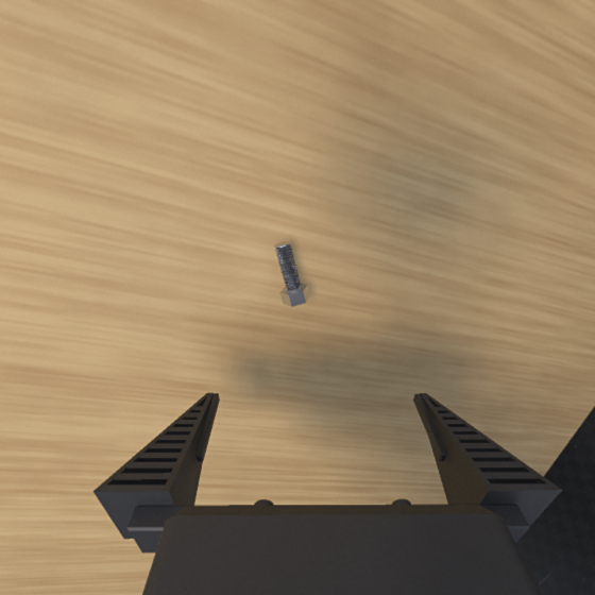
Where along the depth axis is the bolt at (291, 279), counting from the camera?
approximately 5.5 inches
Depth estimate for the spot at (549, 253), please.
approximately 6.7 inches
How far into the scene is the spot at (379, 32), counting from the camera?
approximately 4.7 inches
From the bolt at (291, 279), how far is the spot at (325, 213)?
approximately 1.4 inches
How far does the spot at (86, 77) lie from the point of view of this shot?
approximately 4.3 inches
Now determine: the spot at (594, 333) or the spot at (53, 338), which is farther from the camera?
the spot at (594, 333)
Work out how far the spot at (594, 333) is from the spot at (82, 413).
approximately 12.6 inches
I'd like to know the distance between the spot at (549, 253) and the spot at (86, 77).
approximately 9.3 inches
